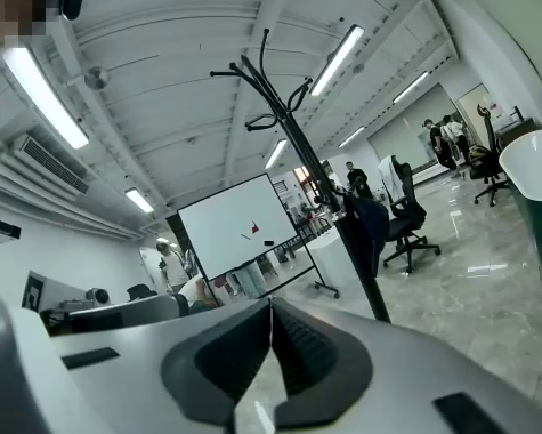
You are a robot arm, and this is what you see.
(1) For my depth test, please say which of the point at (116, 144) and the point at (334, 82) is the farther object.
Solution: The farther one is the point at (334, 82).
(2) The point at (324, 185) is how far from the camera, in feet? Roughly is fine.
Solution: That's 2 feet.
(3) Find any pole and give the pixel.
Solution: (356, 255)
